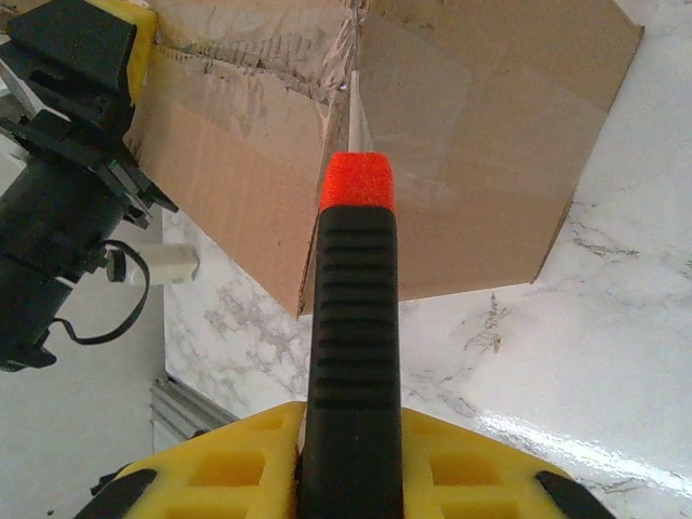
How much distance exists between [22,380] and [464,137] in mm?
735

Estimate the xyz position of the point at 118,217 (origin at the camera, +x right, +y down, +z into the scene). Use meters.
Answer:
(-0.139, -0.028, 0.258)

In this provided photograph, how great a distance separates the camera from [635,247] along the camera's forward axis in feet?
0.663

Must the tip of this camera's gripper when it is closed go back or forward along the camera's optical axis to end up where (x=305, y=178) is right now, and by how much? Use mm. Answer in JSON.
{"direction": "forward", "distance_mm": 34}

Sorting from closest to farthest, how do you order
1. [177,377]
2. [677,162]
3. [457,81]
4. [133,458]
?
1. [457,81]
2. [677,162]
3. [177,377]
4. [133,458]

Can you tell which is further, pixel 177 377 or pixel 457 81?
pixel 177 377

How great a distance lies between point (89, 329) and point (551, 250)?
69.9 centimetres

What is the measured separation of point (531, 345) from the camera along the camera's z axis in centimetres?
24.2

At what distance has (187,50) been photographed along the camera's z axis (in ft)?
0.609

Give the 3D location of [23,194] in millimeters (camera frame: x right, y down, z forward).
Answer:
(-175, -37, 228)

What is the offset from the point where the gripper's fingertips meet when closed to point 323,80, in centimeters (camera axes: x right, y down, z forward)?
(-0.7, -8.7, 2.5)

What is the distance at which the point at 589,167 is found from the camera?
216 millimetres

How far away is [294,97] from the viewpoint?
5.06 inches

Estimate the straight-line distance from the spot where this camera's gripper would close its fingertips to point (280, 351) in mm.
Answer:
355

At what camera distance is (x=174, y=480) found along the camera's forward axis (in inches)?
2.48

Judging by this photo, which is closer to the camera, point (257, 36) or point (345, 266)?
point (345, 266)

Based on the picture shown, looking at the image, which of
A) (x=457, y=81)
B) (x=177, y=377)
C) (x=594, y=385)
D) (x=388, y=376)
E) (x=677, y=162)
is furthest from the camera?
(x=177, y=377)

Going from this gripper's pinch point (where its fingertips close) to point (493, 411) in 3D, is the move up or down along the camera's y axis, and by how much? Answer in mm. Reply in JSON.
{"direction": "down", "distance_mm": 55}

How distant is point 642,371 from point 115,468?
31.52 inches

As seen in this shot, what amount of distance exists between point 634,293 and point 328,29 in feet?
0.609

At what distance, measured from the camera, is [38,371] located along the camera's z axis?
0.634 metres

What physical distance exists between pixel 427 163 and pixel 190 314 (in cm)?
54.1

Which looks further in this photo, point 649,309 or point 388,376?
point 649,309

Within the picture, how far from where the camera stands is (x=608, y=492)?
0.703 feet

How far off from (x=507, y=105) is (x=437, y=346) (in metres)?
0.178

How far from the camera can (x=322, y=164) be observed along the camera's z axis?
122mm

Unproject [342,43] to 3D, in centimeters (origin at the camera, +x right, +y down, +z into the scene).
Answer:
(-0.1, -5.8, 11.2)
